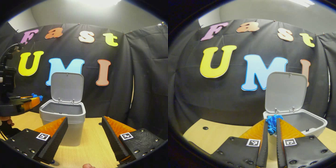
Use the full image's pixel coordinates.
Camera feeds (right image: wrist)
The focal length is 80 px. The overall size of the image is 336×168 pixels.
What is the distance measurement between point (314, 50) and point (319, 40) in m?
0.383

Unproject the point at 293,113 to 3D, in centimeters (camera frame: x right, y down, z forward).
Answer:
(21.9, 18.7, 33.0)

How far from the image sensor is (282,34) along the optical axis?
2.169 ft

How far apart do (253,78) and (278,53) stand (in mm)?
376

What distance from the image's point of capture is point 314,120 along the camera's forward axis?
210mm

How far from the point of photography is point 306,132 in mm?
138

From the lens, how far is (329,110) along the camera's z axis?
52.1cm

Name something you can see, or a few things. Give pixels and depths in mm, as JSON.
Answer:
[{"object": "open bin", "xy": [308, 121], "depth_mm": 247}]

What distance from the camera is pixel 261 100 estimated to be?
0.600 m

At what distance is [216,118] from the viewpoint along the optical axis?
0.586 meters

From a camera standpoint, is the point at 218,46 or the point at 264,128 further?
the point at 218,46

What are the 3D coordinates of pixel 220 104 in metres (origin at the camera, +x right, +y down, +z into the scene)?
(-0.279, 0.192, 0.588)

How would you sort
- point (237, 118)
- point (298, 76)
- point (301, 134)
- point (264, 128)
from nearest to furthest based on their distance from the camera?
point (301, 134) < point (264, 128) < point (298, 76) < point (237, 118)

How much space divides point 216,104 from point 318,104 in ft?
3.806

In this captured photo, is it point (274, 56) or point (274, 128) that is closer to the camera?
point (274, 128)

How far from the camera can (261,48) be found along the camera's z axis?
2.134ft

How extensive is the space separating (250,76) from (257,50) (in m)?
0.298

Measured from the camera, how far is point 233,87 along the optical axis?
0.602 meters
